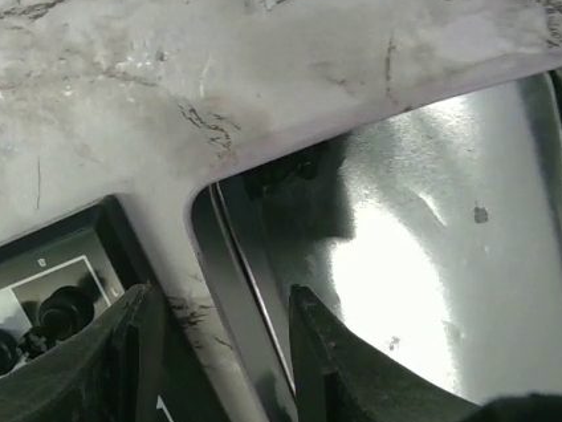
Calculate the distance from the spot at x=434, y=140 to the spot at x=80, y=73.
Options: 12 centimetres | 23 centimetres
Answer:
12 centimetres
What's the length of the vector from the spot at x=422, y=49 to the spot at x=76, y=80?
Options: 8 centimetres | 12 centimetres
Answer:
12 centimetres
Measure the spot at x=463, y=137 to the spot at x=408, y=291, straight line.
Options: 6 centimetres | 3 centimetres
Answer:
6 centimetres
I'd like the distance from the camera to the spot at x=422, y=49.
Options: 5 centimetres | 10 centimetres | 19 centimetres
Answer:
19 centimetres
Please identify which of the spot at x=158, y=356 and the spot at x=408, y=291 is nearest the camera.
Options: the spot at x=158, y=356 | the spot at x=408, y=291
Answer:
the spot at x=158, y=356
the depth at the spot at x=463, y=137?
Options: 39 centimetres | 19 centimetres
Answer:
19 centimetres
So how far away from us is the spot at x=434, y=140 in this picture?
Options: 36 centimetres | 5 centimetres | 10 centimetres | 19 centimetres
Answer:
19 centimetres
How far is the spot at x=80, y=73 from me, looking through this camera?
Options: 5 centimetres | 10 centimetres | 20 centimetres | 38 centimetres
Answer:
20 centimetres
